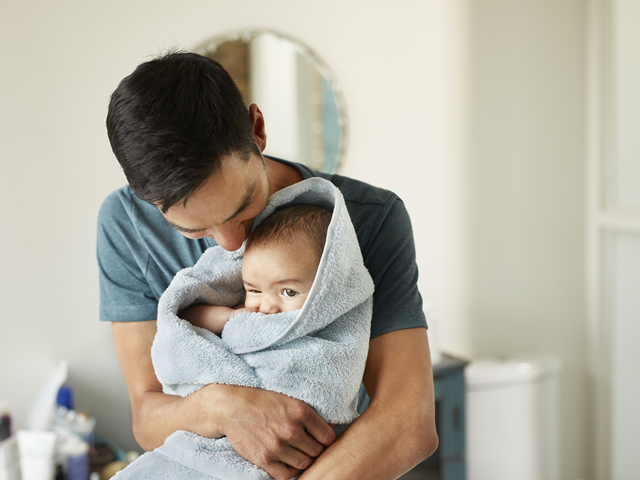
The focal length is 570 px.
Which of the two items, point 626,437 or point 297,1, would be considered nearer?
point 297,1

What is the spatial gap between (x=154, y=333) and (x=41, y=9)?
1.27 meters

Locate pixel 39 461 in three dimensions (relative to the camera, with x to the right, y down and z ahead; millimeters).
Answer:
(-755, 596, 1506)

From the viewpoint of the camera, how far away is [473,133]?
7.53 feet

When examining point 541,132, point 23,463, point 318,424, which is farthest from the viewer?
point 541,132

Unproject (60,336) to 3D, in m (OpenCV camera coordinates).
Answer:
(-0.83, 0.31, 1.80)

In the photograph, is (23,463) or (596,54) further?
(596,54)

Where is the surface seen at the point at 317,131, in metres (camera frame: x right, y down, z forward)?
(-0.01, -0.41, 2.12)

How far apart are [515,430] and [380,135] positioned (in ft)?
4.07

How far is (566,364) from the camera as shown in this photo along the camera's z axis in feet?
8.47

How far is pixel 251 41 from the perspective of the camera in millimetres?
1980

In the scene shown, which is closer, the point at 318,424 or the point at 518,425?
the point at 318,424

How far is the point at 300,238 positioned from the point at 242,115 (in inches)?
7.5

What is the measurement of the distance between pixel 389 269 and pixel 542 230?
1782 mm

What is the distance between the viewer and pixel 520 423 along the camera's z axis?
7.13 feet

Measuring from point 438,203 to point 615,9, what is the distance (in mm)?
1057

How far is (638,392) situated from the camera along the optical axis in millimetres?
2366

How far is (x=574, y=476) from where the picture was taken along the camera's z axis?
2643 mm

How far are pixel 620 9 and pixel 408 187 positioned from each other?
1.10m

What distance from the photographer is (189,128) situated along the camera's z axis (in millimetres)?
660

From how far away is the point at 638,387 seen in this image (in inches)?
93.3

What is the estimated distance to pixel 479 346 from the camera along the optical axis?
244cm

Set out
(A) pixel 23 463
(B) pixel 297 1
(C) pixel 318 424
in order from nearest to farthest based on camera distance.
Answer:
(C) pixel 318 424 → (A) pixel 23 463 → (B) pixel 297 1
